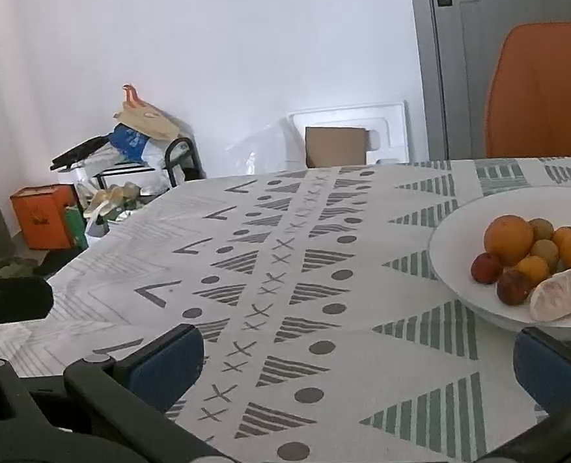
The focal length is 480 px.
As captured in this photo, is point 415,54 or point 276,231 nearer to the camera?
point 276,231

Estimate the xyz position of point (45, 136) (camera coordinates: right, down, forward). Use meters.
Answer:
(-1.328, -0.496, 2.405)

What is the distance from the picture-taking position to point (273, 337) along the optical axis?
366 mm

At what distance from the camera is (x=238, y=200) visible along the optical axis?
62.8 cm

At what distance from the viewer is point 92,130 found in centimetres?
227.2

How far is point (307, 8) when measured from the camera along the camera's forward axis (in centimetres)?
169.6

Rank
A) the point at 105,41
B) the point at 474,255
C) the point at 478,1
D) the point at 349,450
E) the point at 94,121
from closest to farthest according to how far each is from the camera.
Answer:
the point at 349,450, the point at 474,255, the point at 478,1, the point at 105,41, the point at 94,121

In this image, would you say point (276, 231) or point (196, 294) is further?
point (276, 231)

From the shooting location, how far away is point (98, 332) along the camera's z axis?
0.41 metres

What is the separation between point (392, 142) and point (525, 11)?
710 millimetres

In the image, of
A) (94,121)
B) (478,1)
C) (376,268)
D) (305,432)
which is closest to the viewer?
(305,432)

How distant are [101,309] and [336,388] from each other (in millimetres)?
258

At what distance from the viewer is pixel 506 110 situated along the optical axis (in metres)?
0.72

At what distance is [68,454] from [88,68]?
2.41m

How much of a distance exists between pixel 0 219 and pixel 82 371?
294.6cm

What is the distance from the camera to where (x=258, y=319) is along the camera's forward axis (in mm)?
390

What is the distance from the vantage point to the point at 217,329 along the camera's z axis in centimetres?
38.9

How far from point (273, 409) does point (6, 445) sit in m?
0.25

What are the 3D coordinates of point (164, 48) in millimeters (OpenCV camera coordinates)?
(-541, -778, 1957)

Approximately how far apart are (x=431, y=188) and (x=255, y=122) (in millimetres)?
1525

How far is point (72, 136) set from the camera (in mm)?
2330

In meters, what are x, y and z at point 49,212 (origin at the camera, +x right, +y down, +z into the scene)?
(-1.267, -0.091, 2.387)

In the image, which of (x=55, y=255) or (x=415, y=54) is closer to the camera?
(x=415, y=54)
